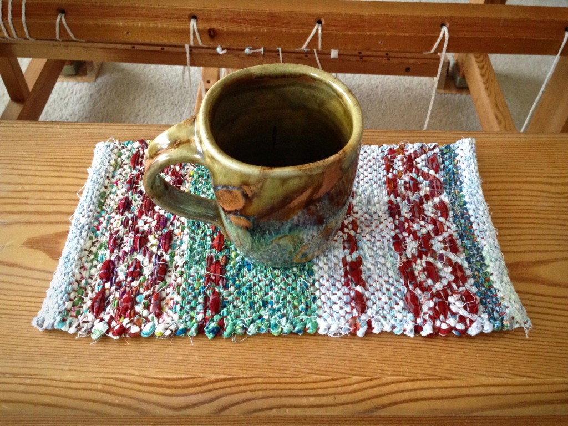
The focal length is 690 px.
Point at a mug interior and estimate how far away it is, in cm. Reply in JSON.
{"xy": [279, 118], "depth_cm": 41.0}
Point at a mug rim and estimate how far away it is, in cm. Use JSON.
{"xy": [268, 71], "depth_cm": 38.7}
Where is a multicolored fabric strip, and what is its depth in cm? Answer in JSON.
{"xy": [335, 292], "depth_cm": 41.2}
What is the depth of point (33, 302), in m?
0.42
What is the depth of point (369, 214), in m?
0.45
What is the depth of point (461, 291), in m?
0.41
